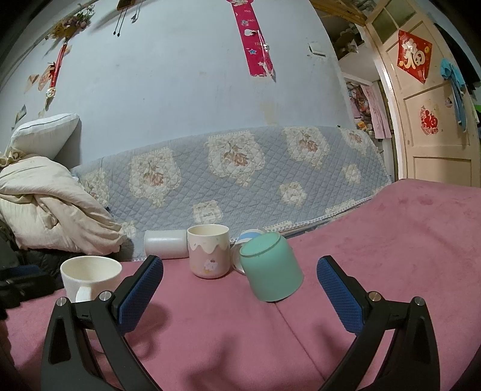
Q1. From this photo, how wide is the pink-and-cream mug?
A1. I'd put it at 8.0 centimeters.

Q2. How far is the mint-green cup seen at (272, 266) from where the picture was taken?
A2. 25.5 centimeters.

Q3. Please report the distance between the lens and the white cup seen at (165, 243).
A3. About 41.6 centimeters from the camera.

